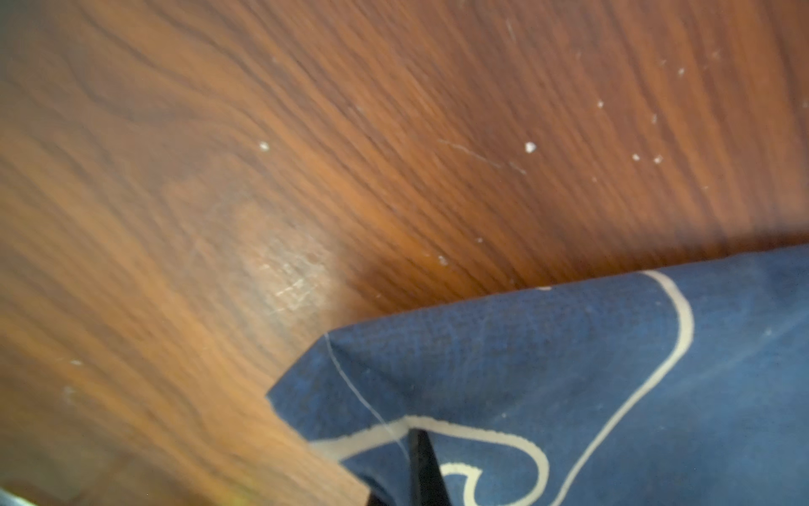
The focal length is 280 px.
In the left-right direction, how far is the fabric at pixel (622,388) from the fingers in metres?
Right 0.080 m.

Approach-axis distance from fingertips to the fabric at pixel (622,388), please. Report lengths in metres.
~0.011 m.

